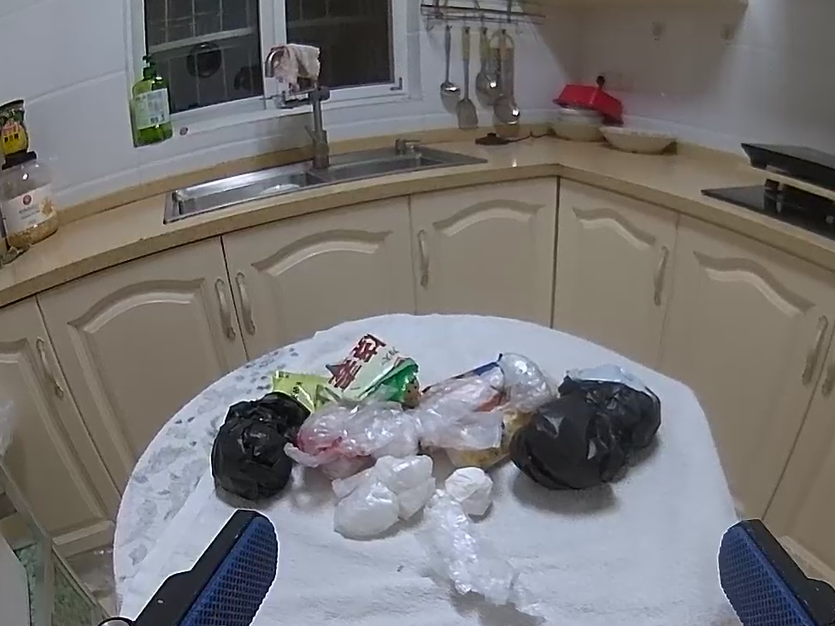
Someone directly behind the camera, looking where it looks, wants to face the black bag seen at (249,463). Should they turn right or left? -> left
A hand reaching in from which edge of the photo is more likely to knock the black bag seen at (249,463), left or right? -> left
